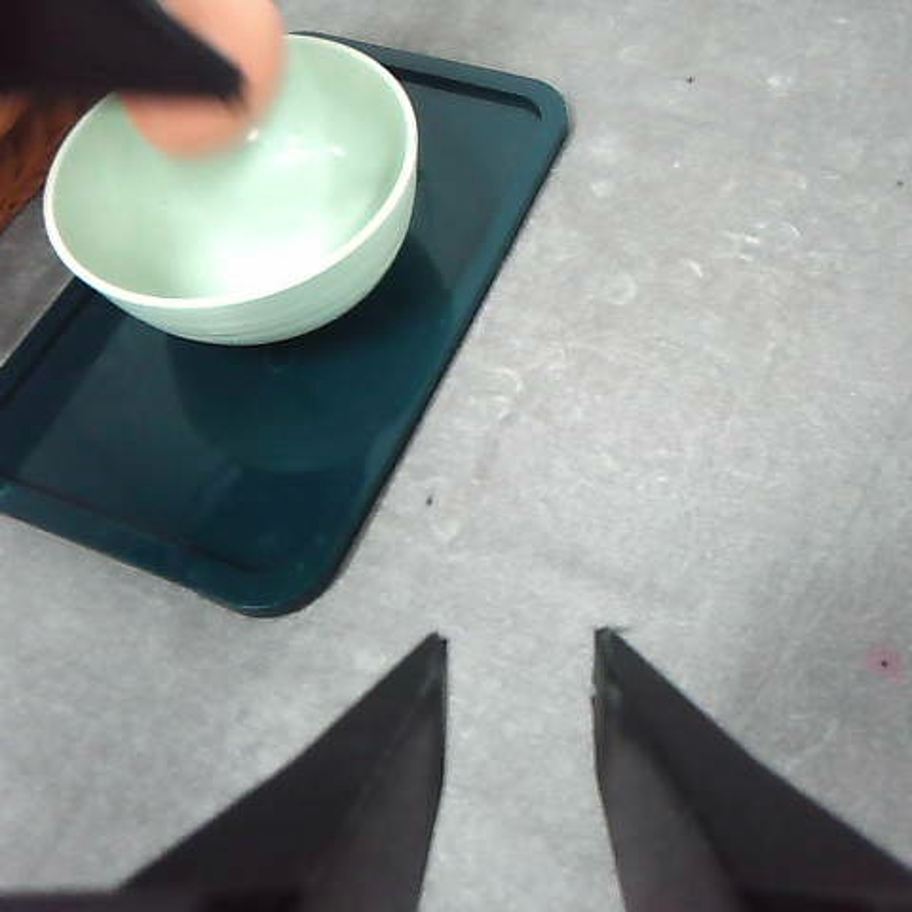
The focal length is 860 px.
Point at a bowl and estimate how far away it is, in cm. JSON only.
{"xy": [246, 246], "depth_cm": 35.6}
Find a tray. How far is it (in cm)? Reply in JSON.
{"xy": [225, 470], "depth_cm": 31.3}
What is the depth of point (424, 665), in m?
0.112
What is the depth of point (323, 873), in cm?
6.9
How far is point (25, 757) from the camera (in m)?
0.273
